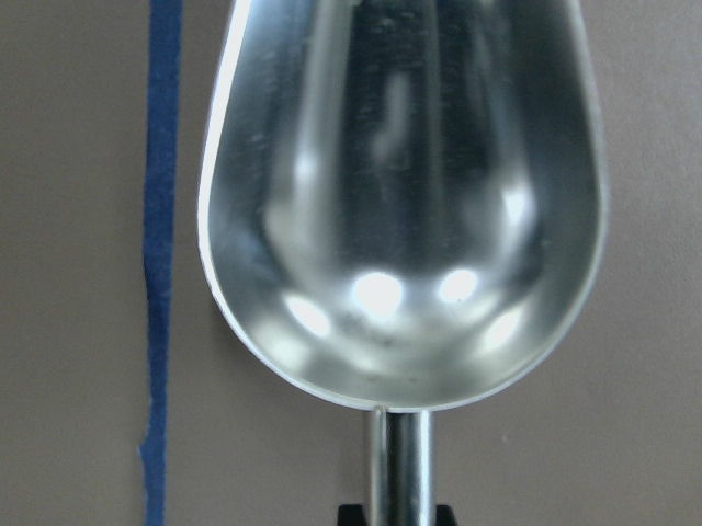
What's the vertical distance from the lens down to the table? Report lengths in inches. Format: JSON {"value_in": 6.5}
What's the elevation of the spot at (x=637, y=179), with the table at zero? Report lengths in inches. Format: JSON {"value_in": 0.0}
